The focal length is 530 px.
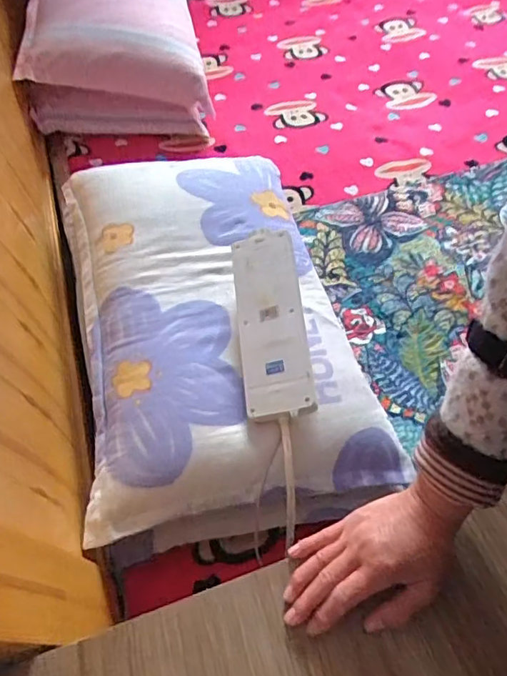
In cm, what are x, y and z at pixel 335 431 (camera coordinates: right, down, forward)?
(11.0, 12.5, 69.9)

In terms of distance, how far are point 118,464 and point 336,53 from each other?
1610mm

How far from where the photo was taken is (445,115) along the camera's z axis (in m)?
1.473

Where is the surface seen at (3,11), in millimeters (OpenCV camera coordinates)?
(-544, -711, 1153)

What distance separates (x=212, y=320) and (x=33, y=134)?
76.0 cm

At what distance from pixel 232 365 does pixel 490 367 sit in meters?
0.406

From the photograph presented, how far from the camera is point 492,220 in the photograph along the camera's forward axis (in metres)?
1.171

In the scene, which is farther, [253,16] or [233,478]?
[253,16]

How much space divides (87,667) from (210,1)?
2073 mm

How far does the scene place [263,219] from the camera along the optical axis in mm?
951

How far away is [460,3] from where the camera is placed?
1.981m

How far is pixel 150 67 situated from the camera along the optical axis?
1.243m

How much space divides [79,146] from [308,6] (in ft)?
3.825

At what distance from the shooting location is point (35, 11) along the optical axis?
4.058 feet

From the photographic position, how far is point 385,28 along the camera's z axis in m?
1.841

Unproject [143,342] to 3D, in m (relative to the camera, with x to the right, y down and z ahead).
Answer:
(-0.160, 0.007, 0.761)

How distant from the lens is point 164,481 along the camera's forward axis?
2.118ft

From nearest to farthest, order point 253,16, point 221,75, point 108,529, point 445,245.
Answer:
point 108,529
point 445,245
point 221,75
point 253,16

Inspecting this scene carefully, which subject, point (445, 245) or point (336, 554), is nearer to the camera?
point (336, 554)

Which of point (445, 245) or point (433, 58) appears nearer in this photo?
point (445, 245)

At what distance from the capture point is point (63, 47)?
47.82 inches

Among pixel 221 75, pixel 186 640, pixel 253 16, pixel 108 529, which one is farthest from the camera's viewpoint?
pixel 253 16

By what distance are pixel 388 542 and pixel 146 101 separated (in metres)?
1.142
